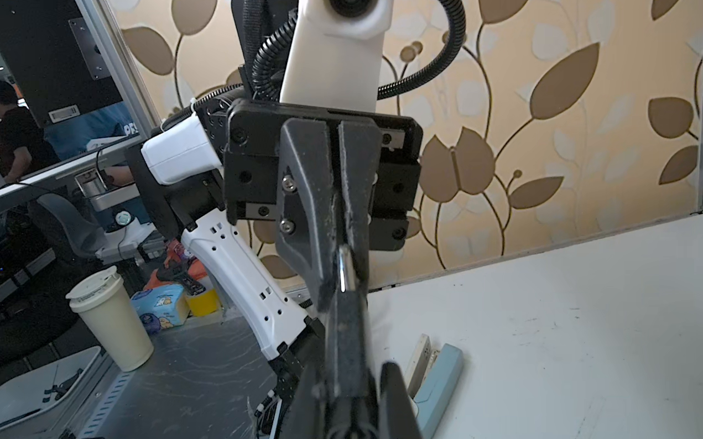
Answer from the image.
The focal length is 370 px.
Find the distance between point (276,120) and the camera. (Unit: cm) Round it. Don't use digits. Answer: seventeen centimetres
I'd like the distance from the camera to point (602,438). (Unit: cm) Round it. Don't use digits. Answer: forty-six centimetres
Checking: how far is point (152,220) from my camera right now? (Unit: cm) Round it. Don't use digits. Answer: forty-eight centimetres
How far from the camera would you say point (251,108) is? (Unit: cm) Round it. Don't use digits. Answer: seventeen centimetres
